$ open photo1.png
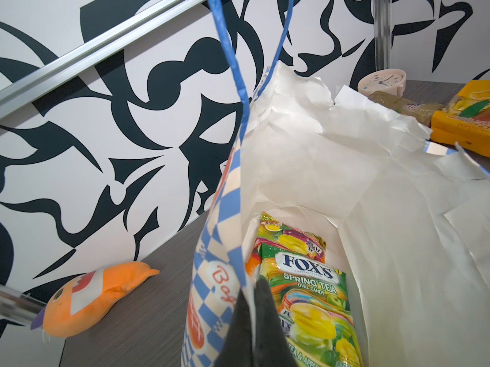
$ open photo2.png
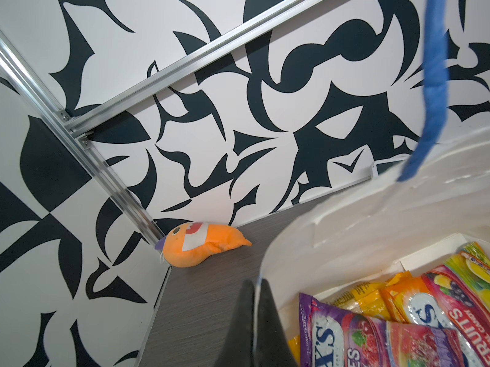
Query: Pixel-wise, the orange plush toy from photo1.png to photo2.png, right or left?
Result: Right
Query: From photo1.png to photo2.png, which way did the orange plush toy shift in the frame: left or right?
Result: Right
